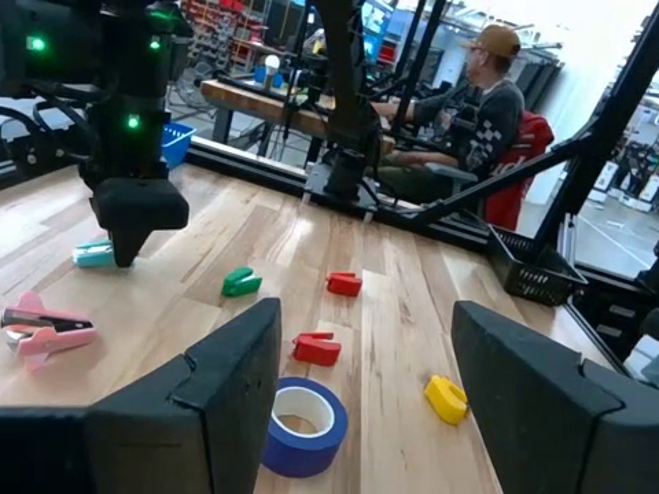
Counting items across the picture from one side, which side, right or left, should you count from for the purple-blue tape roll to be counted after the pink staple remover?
left
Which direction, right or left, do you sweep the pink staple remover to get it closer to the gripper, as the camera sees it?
right
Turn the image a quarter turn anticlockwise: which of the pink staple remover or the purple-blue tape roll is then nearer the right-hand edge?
the purple-blue tape roll
